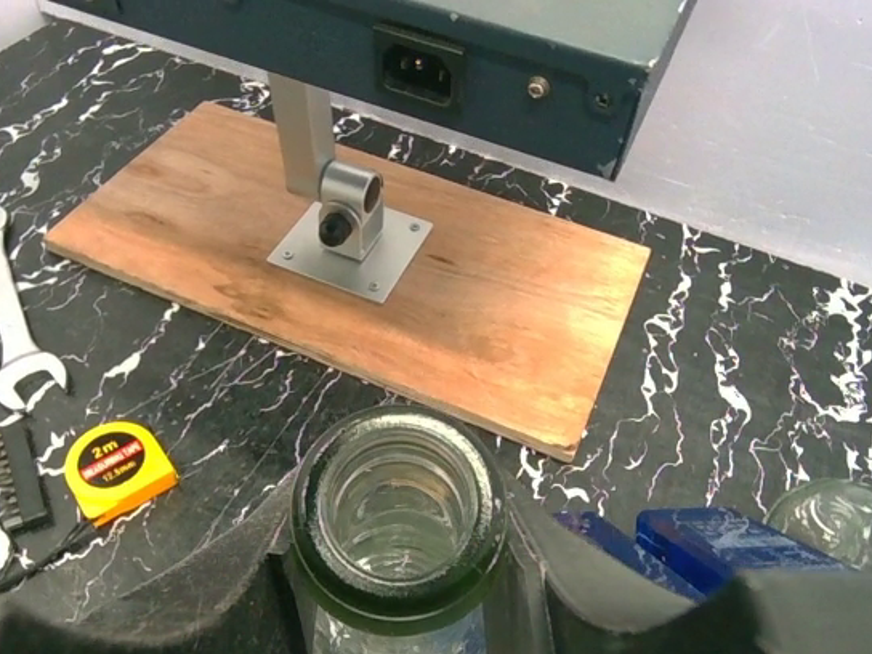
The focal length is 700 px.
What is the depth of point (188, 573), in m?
0.09
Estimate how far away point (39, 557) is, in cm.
40.5
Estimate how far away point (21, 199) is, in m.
0.59
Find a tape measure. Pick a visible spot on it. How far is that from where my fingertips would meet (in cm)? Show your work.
Where the fingertips would meet: at (376, 474), depth ≈ 14.9 cm
Tape measure: at (116, 465), depth ≈ 42.0 cm
Forward = object depth - fingertip depth = 42.0 - 14.9 = 27.1 cm
Right of the fingertips ≈ -17.2 cm
Down from the fingertips ≈ 2.7 cm
Distance = √(forward² + right² + down²) = √(27.1² + (-17.2)² + 2.7²) = 32.2 cm
